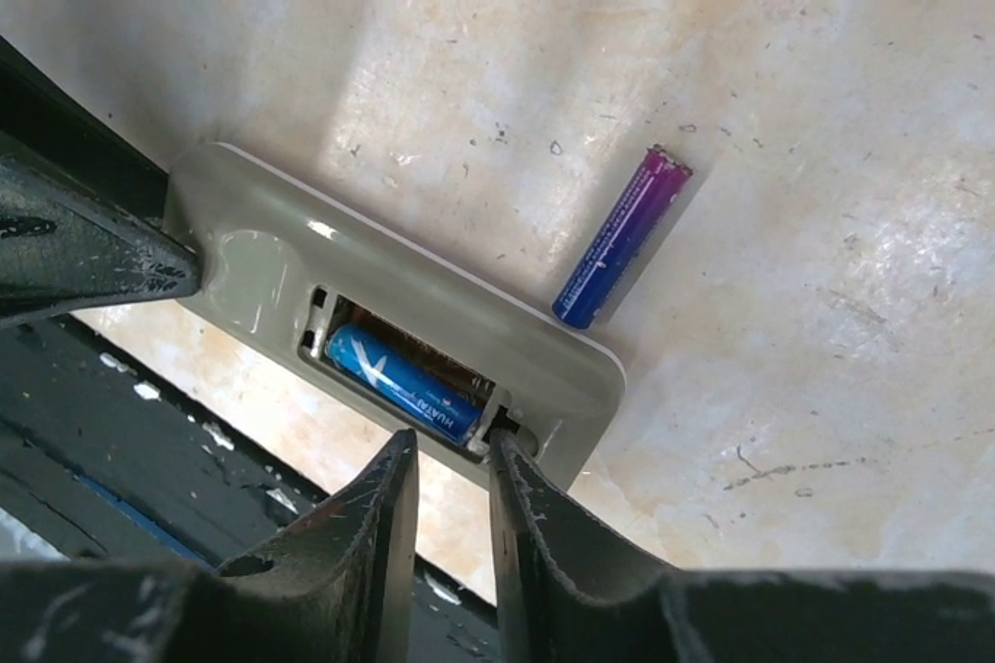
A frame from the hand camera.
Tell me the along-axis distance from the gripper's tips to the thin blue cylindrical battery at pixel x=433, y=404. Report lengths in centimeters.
1.0 centimeters
